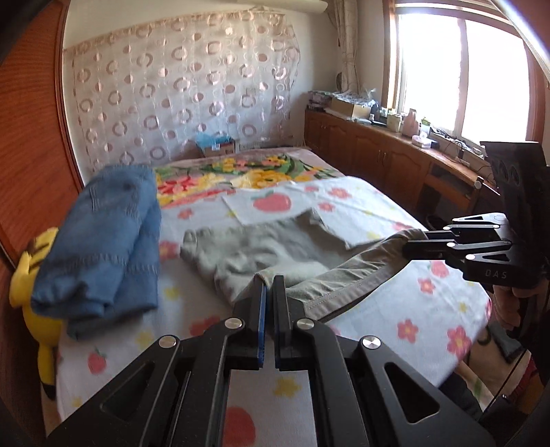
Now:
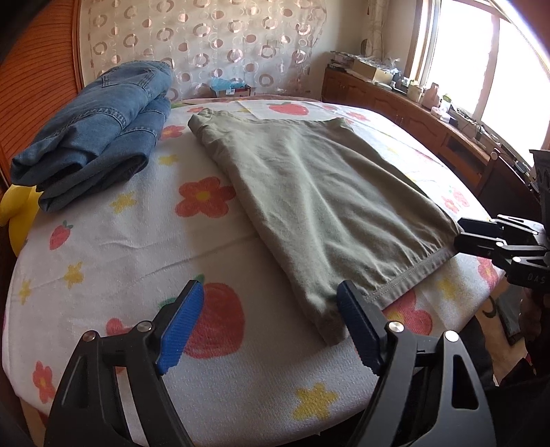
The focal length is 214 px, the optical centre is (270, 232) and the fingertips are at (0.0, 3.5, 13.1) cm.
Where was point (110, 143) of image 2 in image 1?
[120, 288]
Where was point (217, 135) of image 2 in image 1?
[209, 268]
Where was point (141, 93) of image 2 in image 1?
[132, 224]
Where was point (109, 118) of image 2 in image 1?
[111, 266]
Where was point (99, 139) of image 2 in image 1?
[109, 289]
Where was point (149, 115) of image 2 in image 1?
[144, 245]
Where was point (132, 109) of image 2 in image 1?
[128, 246]
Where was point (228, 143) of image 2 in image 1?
[220, 276]
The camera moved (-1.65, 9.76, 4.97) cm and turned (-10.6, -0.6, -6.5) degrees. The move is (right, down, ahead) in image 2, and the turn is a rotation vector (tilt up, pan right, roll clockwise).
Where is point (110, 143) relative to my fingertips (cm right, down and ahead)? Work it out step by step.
Match in image 1: (120, 288)
Lens distortion: too large to triangulate
Depth by eye ≈ 15.9 cm
Right of the camera ≈ -16.3 cm
Down from the camera ≈ -9.1 cm
Offset = (right, down, depth) - fingertips = (-16.3, -9.1, 15.9) - (0.0, 3.5, 13.1) = (-16.3, -12.6, 2.8) cm
If I closed now, would that point be between the fingertips? no
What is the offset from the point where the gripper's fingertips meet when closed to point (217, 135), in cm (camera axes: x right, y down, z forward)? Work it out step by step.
Match in image 1: (209, 268)
Lens distortion: too large to triangulate
Depth by eye ≈ 21.2 cm
Right of the camera ≈ -5.8 cm
Down from the camera ≈ -10.5 cm
Offset = (right, down, depth) - fingertips = (-5.8, -10.5, 21.2) - (0.0, 3.5, 13.1) = (-5.8, -14.0, 8.1) cm
If I closed now, would that point be between the fingertips? no
